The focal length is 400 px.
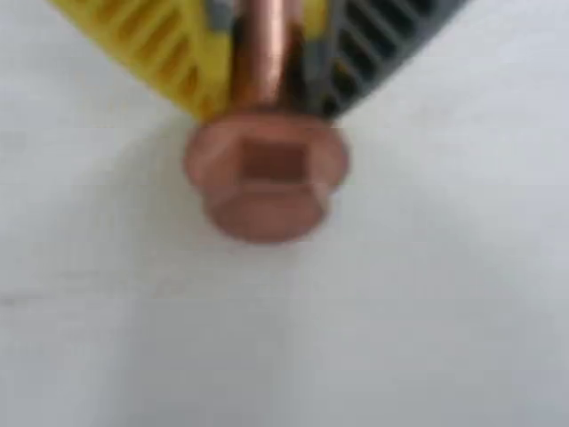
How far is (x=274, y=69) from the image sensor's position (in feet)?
0.272

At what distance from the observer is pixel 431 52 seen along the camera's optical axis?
0.112 meters

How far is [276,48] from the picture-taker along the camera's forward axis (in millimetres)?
84

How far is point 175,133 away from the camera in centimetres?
12.3

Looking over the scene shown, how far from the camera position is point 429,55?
0.368 ft

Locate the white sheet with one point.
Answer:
[444,321]

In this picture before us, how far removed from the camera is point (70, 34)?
0.374 feet

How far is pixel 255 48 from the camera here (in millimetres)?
84

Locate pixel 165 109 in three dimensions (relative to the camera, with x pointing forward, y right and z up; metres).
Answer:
(0.120, -0.032, 0.029)

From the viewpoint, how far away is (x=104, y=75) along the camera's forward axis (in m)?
0.117

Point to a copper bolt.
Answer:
[267, 181]
